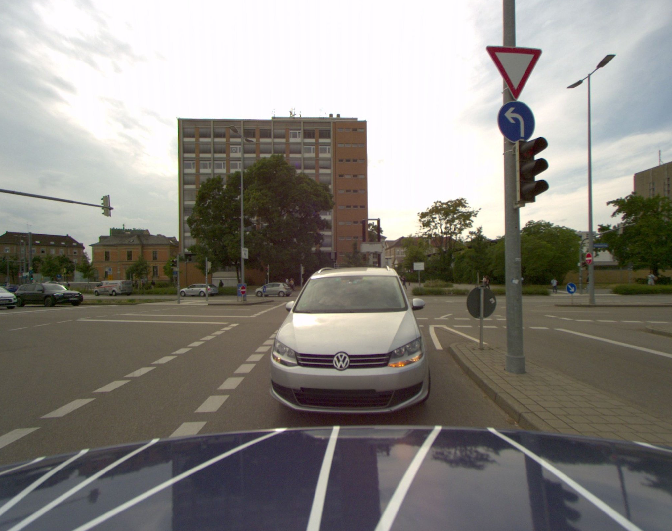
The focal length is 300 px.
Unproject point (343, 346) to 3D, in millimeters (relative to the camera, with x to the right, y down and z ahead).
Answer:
(76, 872, 3191)

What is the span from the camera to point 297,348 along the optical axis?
321cm

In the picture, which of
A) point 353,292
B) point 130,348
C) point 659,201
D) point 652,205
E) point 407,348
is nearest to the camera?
point 407,348

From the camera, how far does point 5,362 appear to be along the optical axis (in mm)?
6526

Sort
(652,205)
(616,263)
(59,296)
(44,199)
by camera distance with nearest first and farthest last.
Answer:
(44,199)
(59,296)
(652,205)
(616,263)

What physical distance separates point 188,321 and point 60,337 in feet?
12.3

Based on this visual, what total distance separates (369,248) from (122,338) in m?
41.5

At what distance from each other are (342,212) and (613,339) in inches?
2533

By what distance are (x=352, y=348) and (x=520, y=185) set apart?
3008 millimetres

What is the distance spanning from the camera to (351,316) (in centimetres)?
491

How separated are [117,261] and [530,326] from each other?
3717 inches

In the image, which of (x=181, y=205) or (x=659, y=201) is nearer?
(x=659, y=201)

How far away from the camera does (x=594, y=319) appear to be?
1112 cm

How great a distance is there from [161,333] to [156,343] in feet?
5.24

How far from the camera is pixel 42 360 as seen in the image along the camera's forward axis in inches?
259

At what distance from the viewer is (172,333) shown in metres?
9.21

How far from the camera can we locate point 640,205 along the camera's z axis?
124ft

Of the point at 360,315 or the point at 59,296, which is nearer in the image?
the point at 360,315

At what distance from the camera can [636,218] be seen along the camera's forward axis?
38958 millimetres

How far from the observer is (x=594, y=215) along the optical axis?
52.8 feet

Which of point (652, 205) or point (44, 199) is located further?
point (652, 205)

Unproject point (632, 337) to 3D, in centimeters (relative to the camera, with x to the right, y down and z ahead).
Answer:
(775, 190, 779)

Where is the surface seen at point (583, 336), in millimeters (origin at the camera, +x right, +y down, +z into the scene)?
(6614, 1903, 7975)
